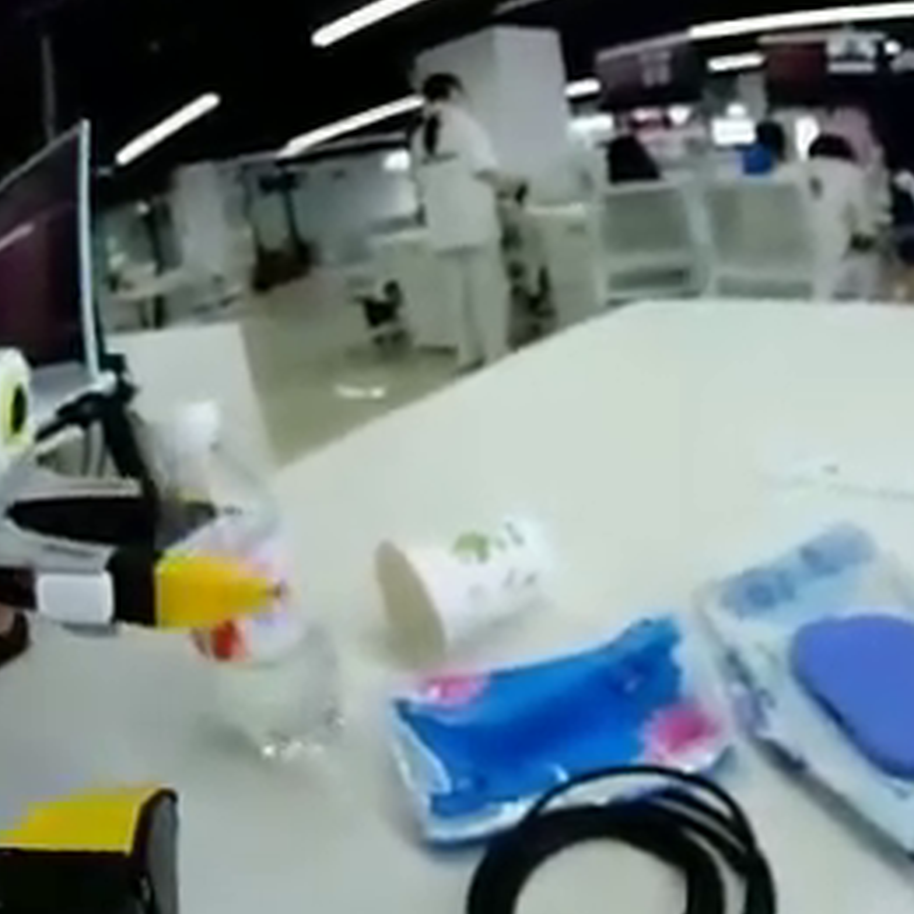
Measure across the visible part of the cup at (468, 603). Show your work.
Real size ≈ 5.5 cm
Edges: (457, 539), (475, 642)
Size in pixels = √((475 − 457)² + (642 − 539)²) = 105 px
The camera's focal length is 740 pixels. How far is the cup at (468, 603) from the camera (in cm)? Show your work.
Distance from the camera = focal length × real size / size in pixels = 740 × 5.5 / 105 = 38.8 cm
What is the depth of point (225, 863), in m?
0.265
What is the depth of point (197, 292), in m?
4.906
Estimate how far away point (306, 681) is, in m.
0.313
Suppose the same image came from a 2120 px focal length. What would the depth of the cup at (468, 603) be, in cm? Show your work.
Distance from the camera = focal length × real size / size in pixels = 2120 × 5.5 / 105 = 111.0 cm
